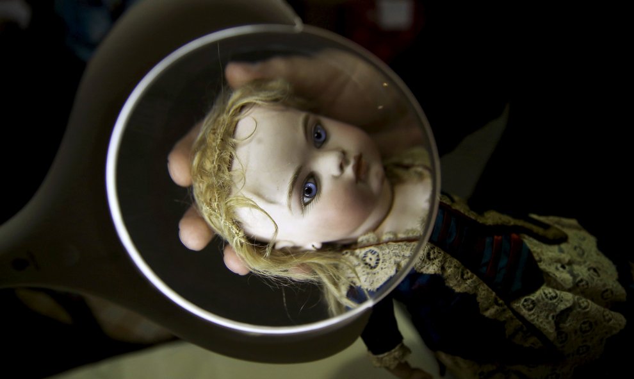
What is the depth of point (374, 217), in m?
0.308
